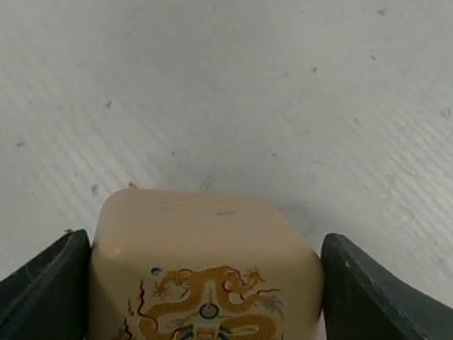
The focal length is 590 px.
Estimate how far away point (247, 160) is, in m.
0.22
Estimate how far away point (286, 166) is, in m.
0.21
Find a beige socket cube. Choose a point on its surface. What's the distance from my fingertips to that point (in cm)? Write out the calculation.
Where the fingertips would meet: at (206, 249), depth ≈ 14.9 cm
Beige socket cube: at (208, 285), depth ≈ 13.3 cm
Forward = object depth − fingertip depth = 13.3 − 14.9 = -1.6 cm
Right of the fingertips ≈ 0.1 cm
Down from the fingertips ≈ 0.6 cm
Straight-line distance = √(forward² + right² + down²) = √((-1.6)² + 0.1² + 0.6²) = 1.7 cm
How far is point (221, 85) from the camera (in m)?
0.22
